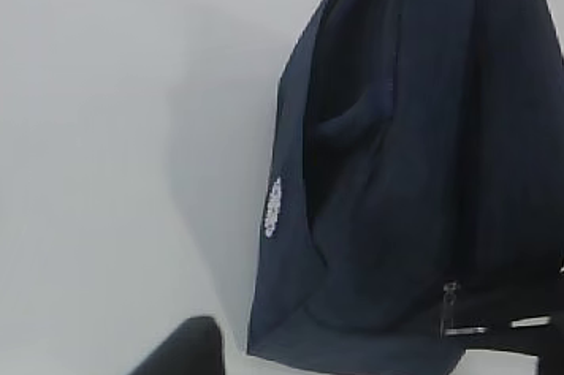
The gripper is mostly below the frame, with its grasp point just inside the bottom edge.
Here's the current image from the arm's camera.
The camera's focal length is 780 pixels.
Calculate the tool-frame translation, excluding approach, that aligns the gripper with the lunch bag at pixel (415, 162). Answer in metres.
right: 0.015 meters; down: 0.032 meters

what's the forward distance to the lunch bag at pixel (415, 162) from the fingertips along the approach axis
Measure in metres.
~0.177 meters

